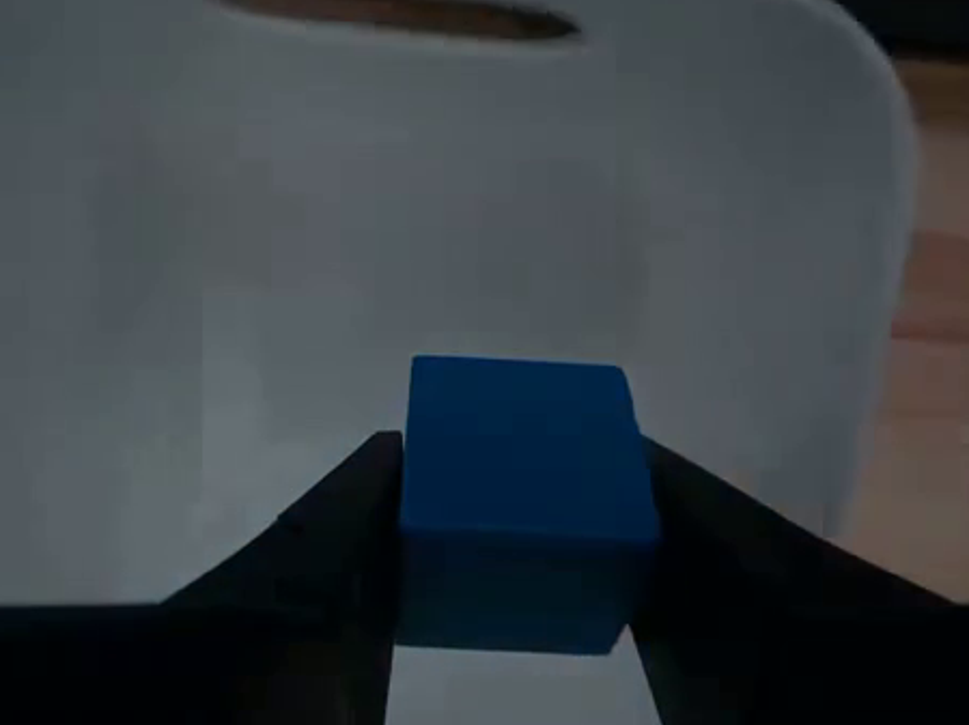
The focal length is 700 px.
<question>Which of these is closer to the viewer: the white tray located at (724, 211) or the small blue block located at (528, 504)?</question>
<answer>The small blue block.</answer>
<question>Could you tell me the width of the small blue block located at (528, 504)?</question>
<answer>3.0 centimeters.</answer>
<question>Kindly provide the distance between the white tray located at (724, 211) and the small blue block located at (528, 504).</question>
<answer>12.1 centimeters.</answer>
